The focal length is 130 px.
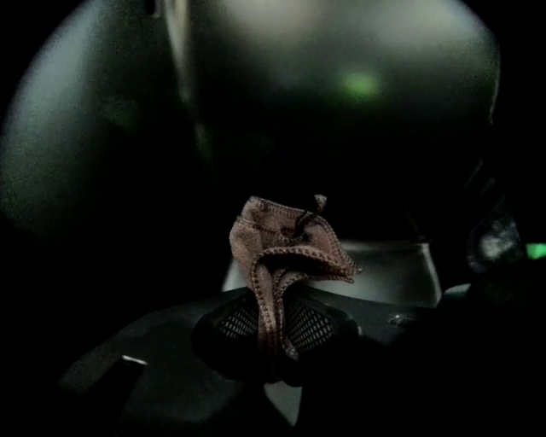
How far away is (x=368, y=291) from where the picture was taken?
11.1cm

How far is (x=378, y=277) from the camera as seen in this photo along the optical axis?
11.8 centimetres

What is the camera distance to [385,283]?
0.114m

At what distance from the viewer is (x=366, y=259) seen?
13.2cm
